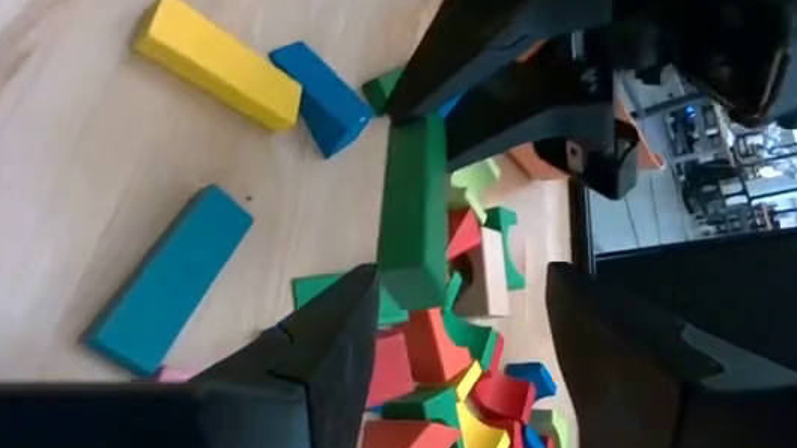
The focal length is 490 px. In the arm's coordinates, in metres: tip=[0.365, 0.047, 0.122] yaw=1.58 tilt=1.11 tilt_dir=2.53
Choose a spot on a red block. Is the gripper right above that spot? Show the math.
Red block: pixel (393, 382)
Going straight down, the gripper lands at: (176, 345)
Offset right in the image ≈ 0.091 m
Offset up in the image ≈ -0.009 m
Image right, in the arm's axes = (cos(yaw), sin(yaw)) = (cos(1.58), sin(1.58)) = (-0.009, 1.000)
Image up, in the arm's axes = (-sin(yaw), cos(yaw)) = (-1.000, -0.009)
Move = offset right * image right + offset up * image up = 0.091 * (-0.009, 1.000) + (-0.009) * (-1.000, -0.009) = (0.008, 0.091) m
Goal = tip + move = (0.365, 0.047) + (0.008, 0.091) = (0.373, 0.138) m
Distance to move = sqrt(0.008^2 + 0.091^2) = 0.091 m
Lined up (within 0.02 m)? 0.091 >= 0.02, so no
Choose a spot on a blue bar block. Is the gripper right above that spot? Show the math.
Blue bar block: pixel (134, 329)
Going straight down, the gripper lands at: (176, 345)
Offset right in the image ≈ -0.021 m
Offset up in the image ≈ 0.000 m
Image right, in the arm's axes = (cos(yaw), sin(yaw)) = (cos(1.58), sin(1.58)) = (-0.009, 1.000)
Image up, in the arm's axes = (-sin(yaw), cos(yaw)) = (-1.000, -0.009)
Move = offset right * image right + offset up * image up = -0.021 * (-0.009, 1.000) + 0.000 * (-1.000, -0.009) = (0.000, -0.021) m
Goal = tip + move = (0.365, 0.047) + (0.000, -0.021) = (0.365, 0.026) m
Distance to move = sqrt(0.000^2 + (-0.021)^2) = 0.021 m
Lined up (within 0.02 m)? 0.021 >= 0.02, so no
